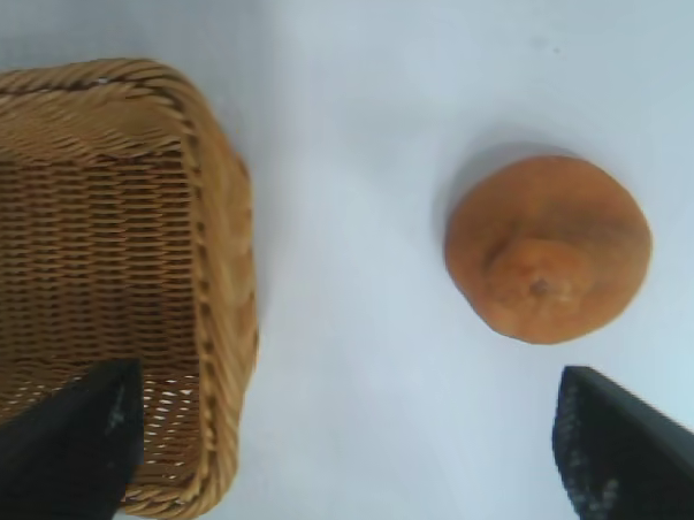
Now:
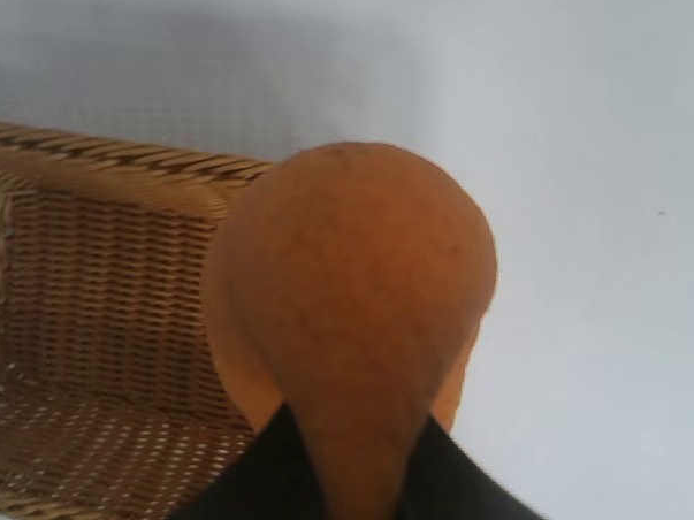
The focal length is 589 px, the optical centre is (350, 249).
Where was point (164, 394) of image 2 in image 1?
[78, 344]
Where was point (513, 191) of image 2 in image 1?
[368, 58]
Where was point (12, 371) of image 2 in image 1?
out of view
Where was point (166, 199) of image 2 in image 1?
[10, 145]
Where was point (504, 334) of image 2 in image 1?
[391, 214]
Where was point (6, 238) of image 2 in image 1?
out of view
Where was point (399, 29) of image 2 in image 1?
out of view
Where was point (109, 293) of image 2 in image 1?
[6, 257]
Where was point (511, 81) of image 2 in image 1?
out of view
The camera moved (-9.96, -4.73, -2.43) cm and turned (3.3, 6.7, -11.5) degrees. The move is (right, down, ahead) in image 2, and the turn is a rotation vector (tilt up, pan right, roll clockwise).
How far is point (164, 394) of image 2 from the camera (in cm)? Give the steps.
Same point in image 1: (78, 344)
Lens distortion: small
Without the rotation = (78, 344) rotated by (-3.3, -6.7, 11.5) degrees = (-32, 319)
Parallax in x = -32 - 164 = -196 px
Pixels from centre = -32 - 350 = -382 px
Depth = (focal length * move right - pixels from centre * move ahead) / parallax = (589 * (-9.96) - (-382) * (-2.43)) / (-196) = (-5866.44 - 928.26) / (-196) = -6794.7 / (-196) = 34.7 cm
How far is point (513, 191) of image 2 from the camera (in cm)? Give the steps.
Same point in image 1: (368, 58)
Lens distortion: small
Without the rotation = (368, 58) rotated by (-3.3, -6.7, 11.5) degrees = (334, 95)
Parallax in x = 334 - 513 = -179 px
Pixels from centre = 334 - 350 = -16 px
Depth = (focal length * move right - pixels from centre * move ahead) / parallax = (589 * (-9.96) - (-16) * (-2.43)) / (-179) = (-5866.44 - 38.88) / (-179) = -5905.32 / (-179) = 33.0 cm
